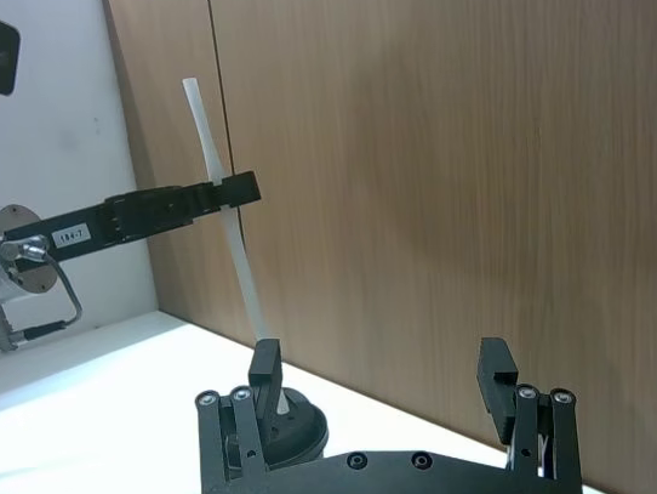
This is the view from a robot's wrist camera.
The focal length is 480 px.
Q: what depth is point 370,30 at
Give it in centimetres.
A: I'd estimate 42.3 cm.
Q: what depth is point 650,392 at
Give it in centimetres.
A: I'd estimate 31.3 cm.
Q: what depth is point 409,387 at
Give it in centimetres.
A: I'd estimate 49.6 cm.
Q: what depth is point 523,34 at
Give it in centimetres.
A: I'd estimate 32.1 cm.
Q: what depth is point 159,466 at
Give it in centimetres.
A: I'd estimate 47.8 cm.
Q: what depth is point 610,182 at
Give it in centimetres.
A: I'd estimate 30.1 cm.
